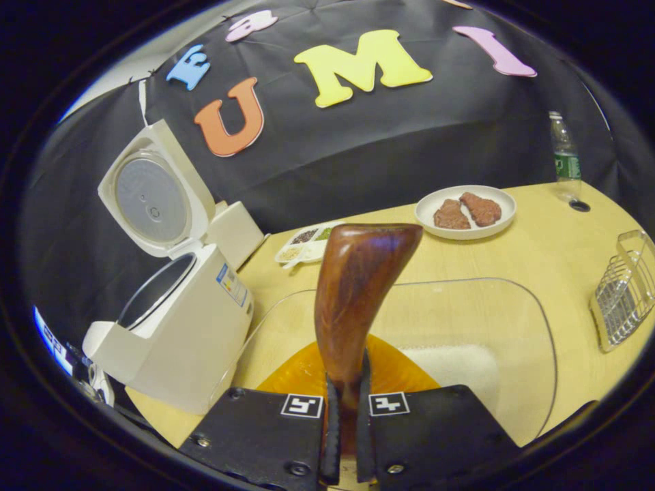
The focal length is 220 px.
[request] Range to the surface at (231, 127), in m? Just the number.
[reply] 0.582
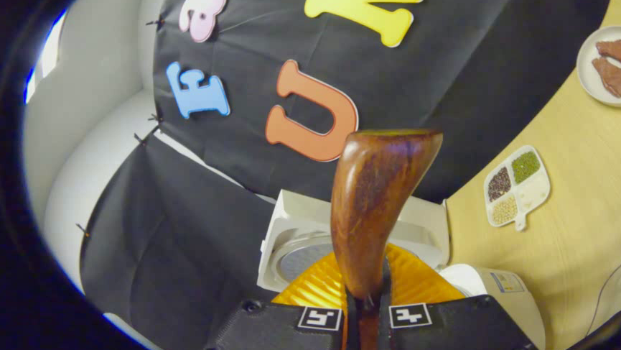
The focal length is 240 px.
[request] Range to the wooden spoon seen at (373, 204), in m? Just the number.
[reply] 0.074
